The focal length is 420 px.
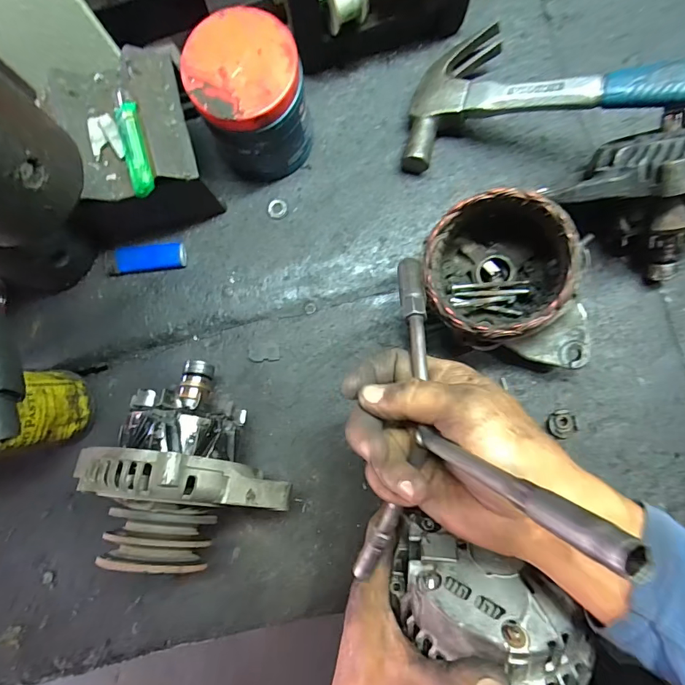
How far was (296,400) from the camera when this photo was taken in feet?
1.321

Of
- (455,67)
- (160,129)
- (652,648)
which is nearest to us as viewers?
(652,648)

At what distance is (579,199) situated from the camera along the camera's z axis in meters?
0.339

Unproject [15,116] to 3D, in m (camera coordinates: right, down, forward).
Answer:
(-0.172, -0.119, 0.220)

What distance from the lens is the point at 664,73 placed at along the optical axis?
303 millimetres

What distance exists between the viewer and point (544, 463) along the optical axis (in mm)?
196

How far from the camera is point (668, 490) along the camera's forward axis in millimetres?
366

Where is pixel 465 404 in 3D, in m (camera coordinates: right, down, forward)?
(0.060, 0.030, 0.203)

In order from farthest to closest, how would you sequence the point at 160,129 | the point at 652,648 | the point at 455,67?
the point at 455,67, the point at 160,129, the point at 652,648

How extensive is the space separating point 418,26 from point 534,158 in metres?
0.174

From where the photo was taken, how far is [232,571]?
39.7 centimetres

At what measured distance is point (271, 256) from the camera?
41.3 centimetres

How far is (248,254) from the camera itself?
1.367ft

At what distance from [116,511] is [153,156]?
0.909 feet

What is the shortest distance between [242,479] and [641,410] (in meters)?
0.356

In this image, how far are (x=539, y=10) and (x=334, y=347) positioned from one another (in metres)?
0.405

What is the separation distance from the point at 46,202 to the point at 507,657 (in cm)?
36.7

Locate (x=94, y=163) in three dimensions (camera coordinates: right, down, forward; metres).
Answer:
(-0.205, -0.148, 0.346)

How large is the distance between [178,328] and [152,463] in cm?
16.7

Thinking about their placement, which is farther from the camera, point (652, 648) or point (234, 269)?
point (234, 269)

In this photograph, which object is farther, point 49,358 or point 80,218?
point 49,358

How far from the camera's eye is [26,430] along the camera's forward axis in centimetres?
33.9
